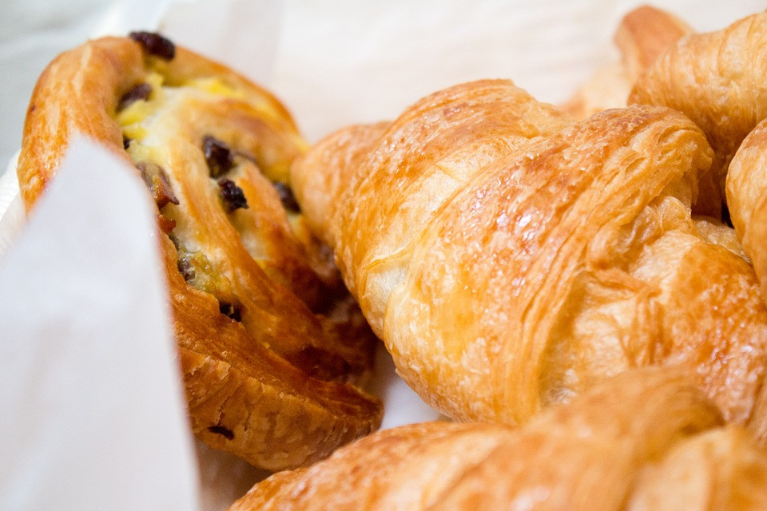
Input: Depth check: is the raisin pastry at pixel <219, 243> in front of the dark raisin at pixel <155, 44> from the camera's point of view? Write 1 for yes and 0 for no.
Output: 1
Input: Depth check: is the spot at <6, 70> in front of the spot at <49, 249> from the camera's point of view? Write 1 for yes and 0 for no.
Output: 0
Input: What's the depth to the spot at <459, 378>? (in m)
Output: 0.183
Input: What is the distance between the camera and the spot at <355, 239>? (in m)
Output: 0.207
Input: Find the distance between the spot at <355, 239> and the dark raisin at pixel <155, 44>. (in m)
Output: 0.073
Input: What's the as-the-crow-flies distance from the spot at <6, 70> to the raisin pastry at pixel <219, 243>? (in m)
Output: 0.130
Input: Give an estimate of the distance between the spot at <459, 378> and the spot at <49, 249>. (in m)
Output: 0.073
